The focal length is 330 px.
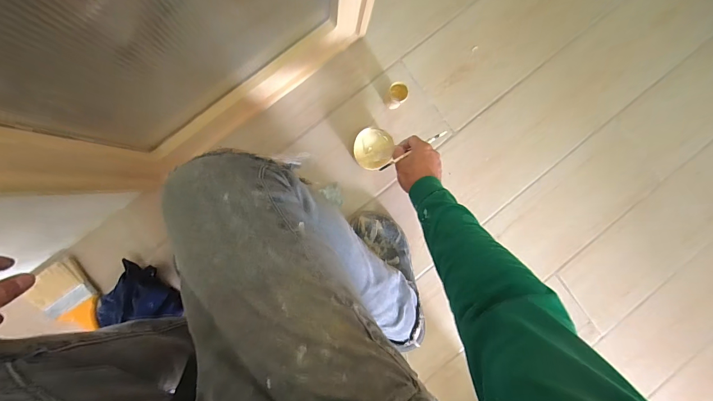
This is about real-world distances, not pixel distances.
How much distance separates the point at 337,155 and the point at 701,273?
0.888m

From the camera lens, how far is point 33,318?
633 mm

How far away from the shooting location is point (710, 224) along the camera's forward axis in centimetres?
76.0

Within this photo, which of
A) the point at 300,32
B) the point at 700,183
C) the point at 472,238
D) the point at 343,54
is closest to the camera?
the point at 472,238

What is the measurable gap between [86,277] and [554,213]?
3.233 ft

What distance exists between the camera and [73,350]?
0.356 meters

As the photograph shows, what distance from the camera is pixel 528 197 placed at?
73.1 centimetres

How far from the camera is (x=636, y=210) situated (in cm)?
75.1

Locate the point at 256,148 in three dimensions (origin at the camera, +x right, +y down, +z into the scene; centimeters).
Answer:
(-20.2, -10.5, 65.8)

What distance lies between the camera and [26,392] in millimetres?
283

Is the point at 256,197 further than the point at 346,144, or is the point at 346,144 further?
the point at 346,144

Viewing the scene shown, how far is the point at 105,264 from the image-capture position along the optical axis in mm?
638

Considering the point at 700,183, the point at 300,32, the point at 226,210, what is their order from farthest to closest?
the point at 700,183 > the point at 300,32 > the point at 226,210

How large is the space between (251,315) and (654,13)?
1021 millimetres

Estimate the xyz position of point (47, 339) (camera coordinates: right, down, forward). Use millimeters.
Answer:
(-323, 145, 341)

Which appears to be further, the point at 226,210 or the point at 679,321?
the point at 679,321

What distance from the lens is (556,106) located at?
2.364 feet

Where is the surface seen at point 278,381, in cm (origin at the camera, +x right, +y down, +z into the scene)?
(-7.9, 18.3, 33.0)

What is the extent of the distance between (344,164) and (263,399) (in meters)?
0.460

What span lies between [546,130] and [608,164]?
0.169 metres

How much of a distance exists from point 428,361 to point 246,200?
0.635m

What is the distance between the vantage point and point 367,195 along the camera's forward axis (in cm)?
70.3

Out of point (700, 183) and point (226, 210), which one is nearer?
point (226, 210)
